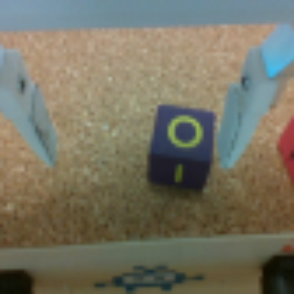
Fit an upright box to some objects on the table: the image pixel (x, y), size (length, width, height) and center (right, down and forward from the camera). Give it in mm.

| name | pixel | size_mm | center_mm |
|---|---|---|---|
| dark purple cube | [183, 138] | [35, 34, 35] | [20, 1, 220] |

